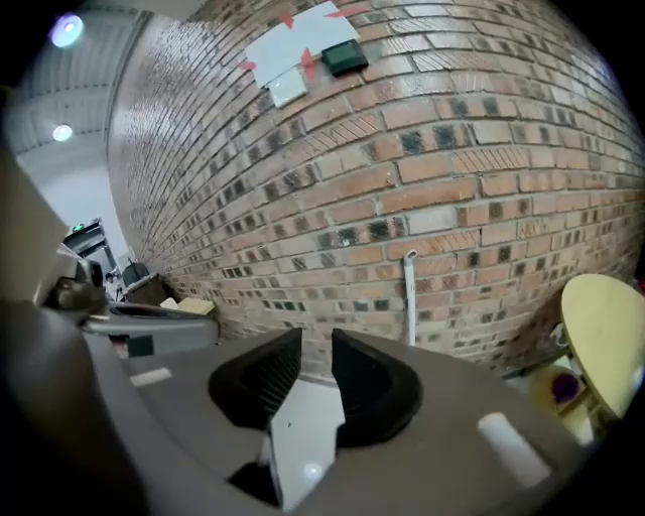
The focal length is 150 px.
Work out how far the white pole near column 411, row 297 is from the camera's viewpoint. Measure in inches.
Its depth is about 14.9in.

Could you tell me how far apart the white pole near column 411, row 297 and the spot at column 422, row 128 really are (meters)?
Close to 0.413m.

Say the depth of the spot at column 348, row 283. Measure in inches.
That's 18.0in.

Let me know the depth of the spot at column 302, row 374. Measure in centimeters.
The spot at column 302, row 374 sits about 89.0cm away.

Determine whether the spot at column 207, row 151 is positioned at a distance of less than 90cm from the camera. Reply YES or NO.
YES

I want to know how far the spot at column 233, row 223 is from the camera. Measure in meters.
It's roughly 0.511m from the lens.

